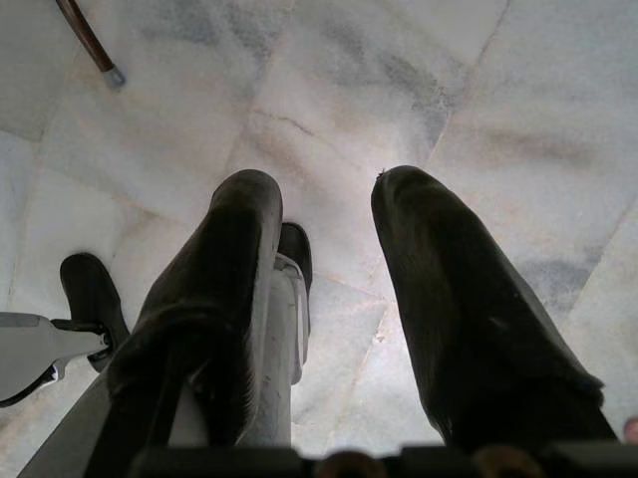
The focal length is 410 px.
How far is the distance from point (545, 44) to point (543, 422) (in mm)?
701

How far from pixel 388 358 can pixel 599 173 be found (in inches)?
17.57

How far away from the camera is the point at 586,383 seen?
2.67 inches

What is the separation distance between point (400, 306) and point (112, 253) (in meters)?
0.607

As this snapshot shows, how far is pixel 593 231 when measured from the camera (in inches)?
24.71

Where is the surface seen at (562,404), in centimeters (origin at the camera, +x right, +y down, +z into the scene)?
(4.1, 2.9, 6.5)

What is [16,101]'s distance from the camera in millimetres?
591

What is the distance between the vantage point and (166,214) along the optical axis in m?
0.601

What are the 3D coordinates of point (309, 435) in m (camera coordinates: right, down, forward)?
(-0.013, 0.330, 0.634)

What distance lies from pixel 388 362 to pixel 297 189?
12.17 inches

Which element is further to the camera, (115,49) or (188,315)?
(115,49)

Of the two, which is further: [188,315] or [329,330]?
[329,330]

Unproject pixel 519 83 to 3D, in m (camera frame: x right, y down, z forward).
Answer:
(0.311, -0.229, 0.602)

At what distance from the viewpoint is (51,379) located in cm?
43.3

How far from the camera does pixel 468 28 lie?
595mm

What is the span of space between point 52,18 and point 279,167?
40.1 centimetres

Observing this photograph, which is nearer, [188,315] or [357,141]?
[188,315]

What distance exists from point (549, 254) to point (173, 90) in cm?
64.2

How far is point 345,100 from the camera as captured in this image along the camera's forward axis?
0.593 m

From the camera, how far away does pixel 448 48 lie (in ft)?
1.951

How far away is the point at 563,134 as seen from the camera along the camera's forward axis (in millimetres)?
612
